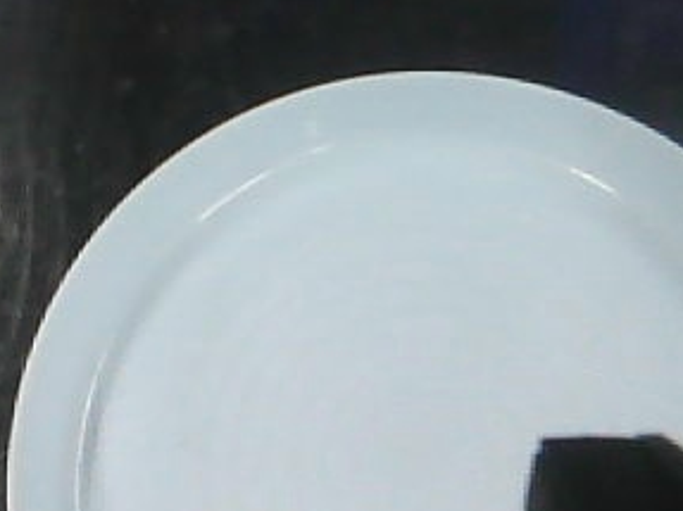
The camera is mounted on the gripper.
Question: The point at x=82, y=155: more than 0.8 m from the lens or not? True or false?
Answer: False.

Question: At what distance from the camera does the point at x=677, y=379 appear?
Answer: The camera is 27.9 cm from the point at x=677, y=379.

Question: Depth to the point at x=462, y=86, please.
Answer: I'd say 29.4 cm.

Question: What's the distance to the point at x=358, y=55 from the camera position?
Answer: That's 31.9 cm.

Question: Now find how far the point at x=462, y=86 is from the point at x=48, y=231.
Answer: approx 11.3 cm

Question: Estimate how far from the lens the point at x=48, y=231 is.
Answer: Around 30.4 cm.

